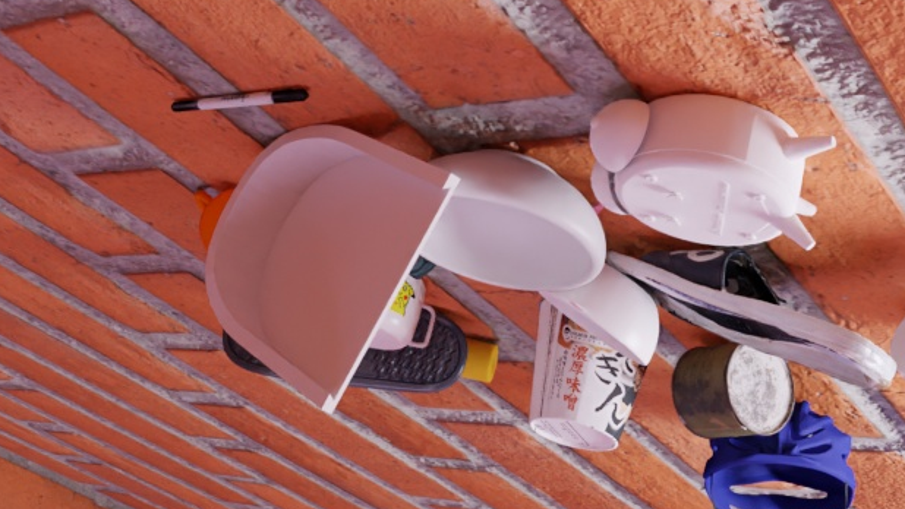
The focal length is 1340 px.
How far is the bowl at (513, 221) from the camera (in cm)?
107.6
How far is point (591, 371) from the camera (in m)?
1.236
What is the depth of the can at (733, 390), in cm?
126.8
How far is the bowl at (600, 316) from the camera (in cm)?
115.8
